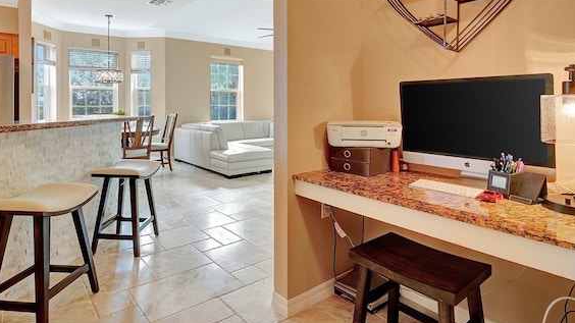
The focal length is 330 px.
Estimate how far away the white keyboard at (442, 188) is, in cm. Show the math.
Opposite edges: (413, 182), (480, 194)
Actual span ≈ 32.3 cm
Span in pixels = √((480 - 413)² + (194 - 182)²) = 68 px
Depth = focal length · actual span / span in pixels = 330 · 32.3 / 68 = 156.7 cm
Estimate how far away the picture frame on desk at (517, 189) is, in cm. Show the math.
Opposite edges: (487, 185), (547, 188)
Actual span ≈ 25.4 cm
Span in pixels = √((547 - 487)² + (188 - 185)²) = 60 px
Depth = focal length · actual span / span in pixels = 330 · 25.4 / 60 = 139.7 cm
